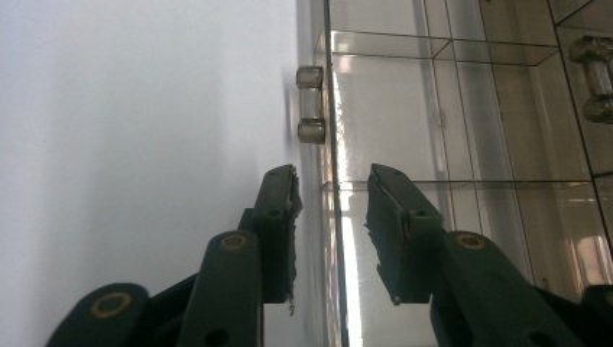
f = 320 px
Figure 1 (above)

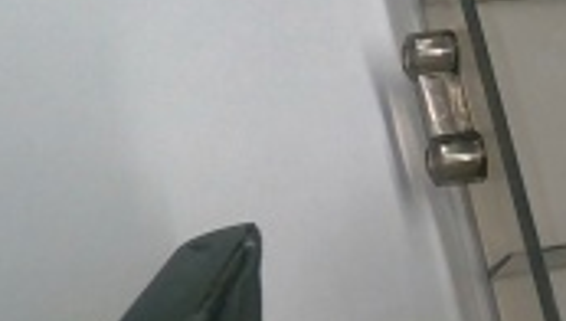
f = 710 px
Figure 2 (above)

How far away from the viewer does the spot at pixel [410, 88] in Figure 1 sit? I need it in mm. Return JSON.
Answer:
{"result_mm": 166}
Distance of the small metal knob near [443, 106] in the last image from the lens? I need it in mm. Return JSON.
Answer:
{"result_mm": 153}
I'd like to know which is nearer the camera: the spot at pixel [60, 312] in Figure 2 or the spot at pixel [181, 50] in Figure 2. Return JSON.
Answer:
{"result": "spot at pixel [60, 312] in Figure 2"}
